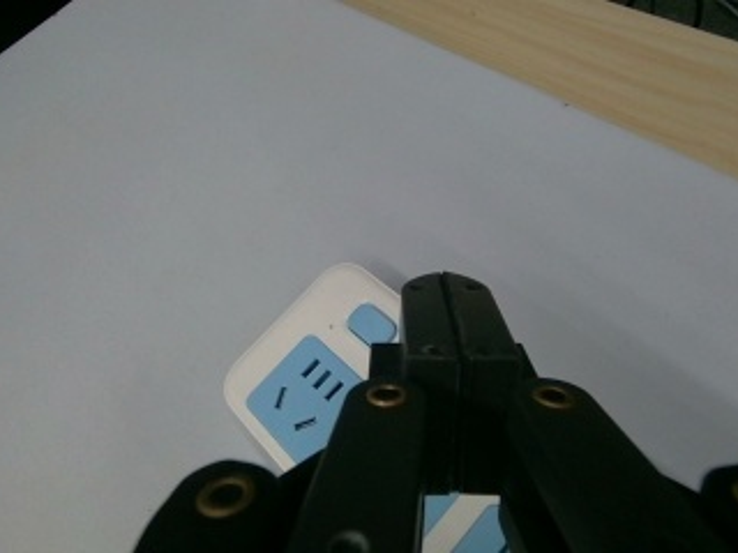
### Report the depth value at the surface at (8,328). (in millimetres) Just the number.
271

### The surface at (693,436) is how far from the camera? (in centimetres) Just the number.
16.1

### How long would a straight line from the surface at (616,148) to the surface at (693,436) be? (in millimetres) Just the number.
124

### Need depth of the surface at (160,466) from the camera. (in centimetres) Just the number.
20.9

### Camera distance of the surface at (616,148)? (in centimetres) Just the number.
21.8

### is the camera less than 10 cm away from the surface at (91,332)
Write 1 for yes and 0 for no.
0

